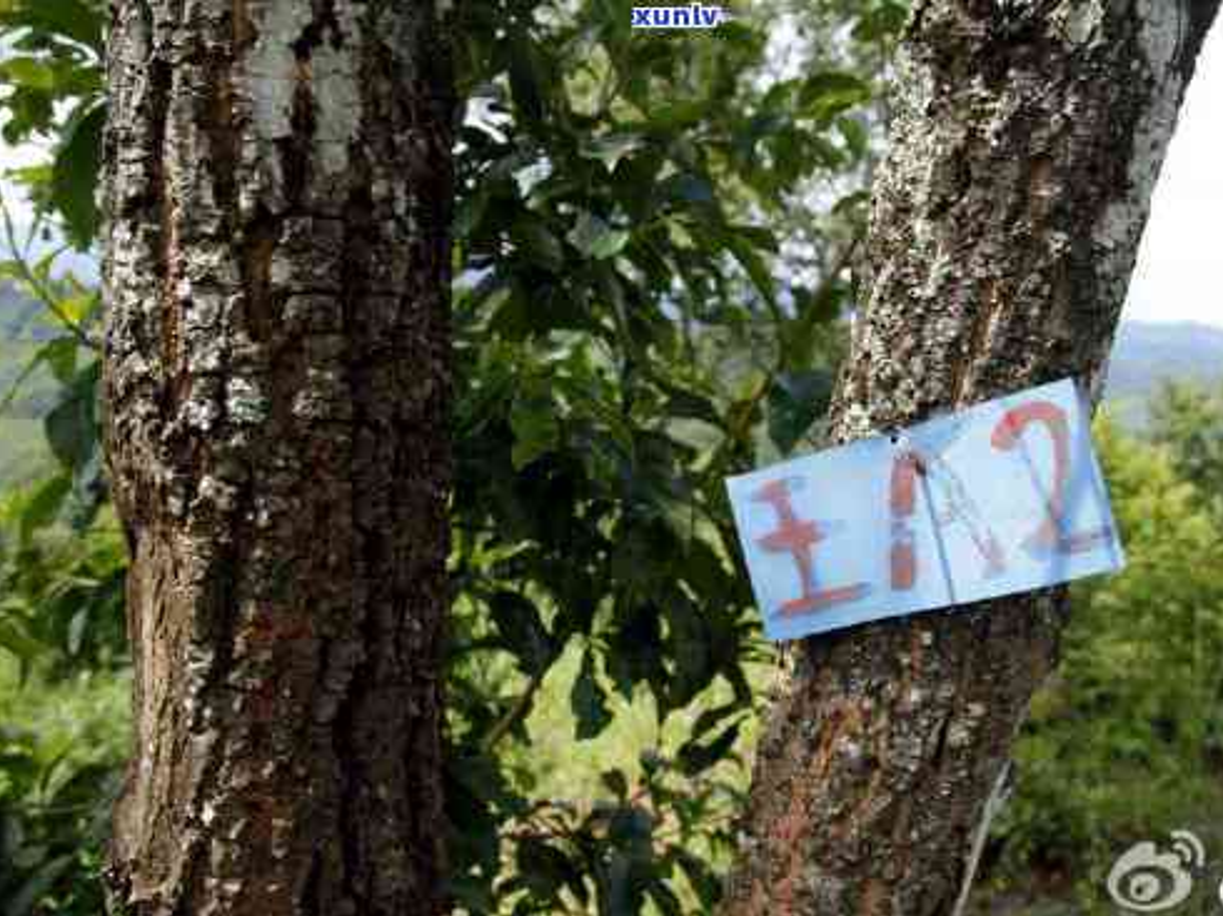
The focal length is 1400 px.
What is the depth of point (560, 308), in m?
1.016
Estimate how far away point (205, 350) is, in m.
0.757
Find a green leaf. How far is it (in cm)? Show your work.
Position in the image: (78, 178)
Endpoints: (73, 243), (86, 113)
Apparent size = sqrt((86 - 73)^2 + (243 - 113)^2) = 131 px
Actual size: about 8.5 cm
Depth = focal length * actual size / apparent size = 1400 * 8.5 / 131 = 90.8 cm
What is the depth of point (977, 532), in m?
0.783
